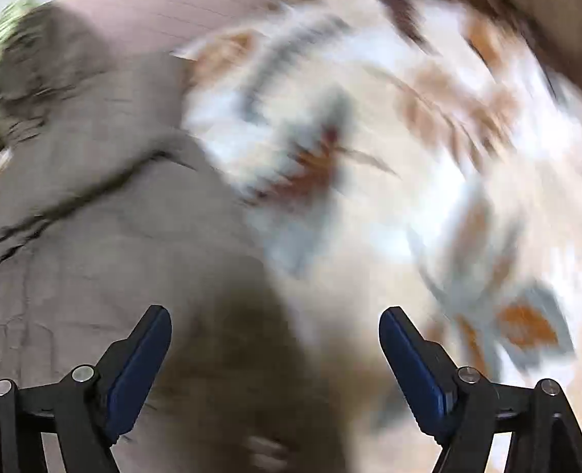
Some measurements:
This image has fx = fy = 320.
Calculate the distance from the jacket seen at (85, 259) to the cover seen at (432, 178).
Looks like 317 mm.

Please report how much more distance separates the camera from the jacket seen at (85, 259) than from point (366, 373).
The gap is 80 mm.

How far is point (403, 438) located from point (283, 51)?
That's roughly 414 mm.

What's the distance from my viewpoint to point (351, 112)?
It's roughly 257 mm from the lens.

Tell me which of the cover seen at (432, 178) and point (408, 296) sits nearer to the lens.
Point (408, 296) is nearer the lens.

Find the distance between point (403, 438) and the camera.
Around 149 mm.

